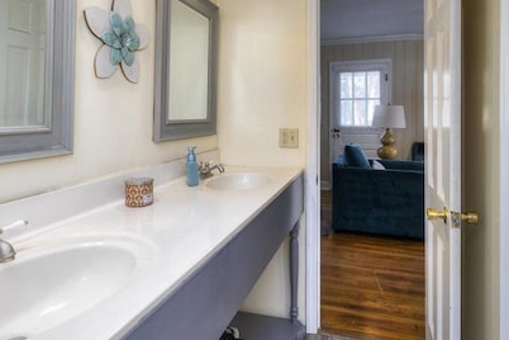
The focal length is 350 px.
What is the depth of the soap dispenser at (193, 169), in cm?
155.0
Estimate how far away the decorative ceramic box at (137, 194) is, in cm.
119.9
